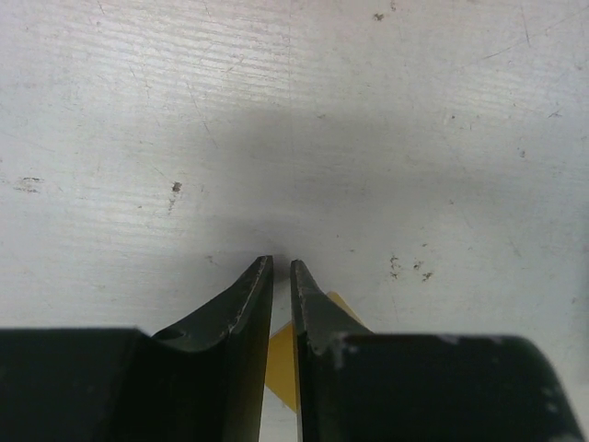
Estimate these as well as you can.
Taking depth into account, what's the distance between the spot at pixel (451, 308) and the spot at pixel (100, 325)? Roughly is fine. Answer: 0.16 m
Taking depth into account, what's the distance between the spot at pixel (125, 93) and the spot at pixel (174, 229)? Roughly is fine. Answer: 0.05 m
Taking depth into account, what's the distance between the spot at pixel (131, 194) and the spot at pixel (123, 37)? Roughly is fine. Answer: 0.05 m
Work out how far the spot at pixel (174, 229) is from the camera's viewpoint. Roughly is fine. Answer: 0.14 m
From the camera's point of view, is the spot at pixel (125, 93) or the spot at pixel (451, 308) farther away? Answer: the spot at pixel (451, 308)
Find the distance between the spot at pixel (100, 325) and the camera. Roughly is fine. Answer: 0.15 m
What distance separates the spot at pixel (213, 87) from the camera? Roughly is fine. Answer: 0.13 m
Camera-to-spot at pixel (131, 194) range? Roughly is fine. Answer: 0.14 m
